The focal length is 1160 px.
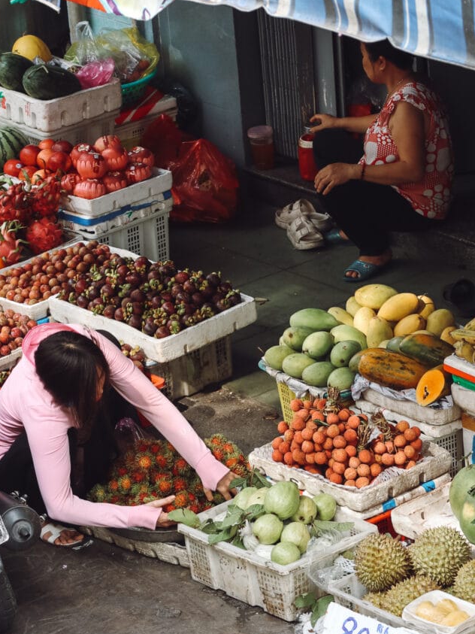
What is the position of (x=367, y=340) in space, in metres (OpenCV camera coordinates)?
(0.61, 0.11, 5.44)

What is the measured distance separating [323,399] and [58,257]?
2.20 m

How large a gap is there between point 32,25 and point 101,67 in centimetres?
290

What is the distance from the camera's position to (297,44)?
26.8ft

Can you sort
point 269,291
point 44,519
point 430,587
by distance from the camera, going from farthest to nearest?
point 269,291
point 44,519
point 430,587

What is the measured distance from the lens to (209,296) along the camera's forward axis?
19.5 ft

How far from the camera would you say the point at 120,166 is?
23.1ft

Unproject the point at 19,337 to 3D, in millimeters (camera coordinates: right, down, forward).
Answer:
(-1121, 104, 5939)

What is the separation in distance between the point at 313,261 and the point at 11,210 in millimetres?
2057

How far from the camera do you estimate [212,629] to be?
427 cm

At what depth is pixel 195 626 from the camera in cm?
430

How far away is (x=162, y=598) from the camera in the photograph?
450 centimetres

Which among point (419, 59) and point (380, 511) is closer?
point (380, 511)

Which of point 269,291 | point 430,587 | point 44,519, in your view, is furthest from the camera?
point 269,291

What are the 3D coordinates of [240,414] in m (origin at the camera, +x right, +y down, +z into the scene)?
(0.01, 0.50, 5.92)

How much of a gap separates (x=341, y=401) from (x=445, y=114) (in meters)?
2.50

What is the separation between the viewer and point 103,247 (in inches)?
258

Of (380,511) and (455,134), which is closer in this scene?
(380,511)

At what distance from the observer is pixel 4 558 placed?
4.89 metres

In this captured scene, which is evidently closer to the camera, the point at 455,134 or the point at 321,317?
the point at 321,317

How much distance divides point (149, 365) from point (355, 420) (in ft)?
4.82

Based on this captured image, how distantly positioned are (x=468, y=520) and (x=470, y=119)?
4.37 m

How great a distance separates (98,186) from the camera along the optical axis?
6865mm
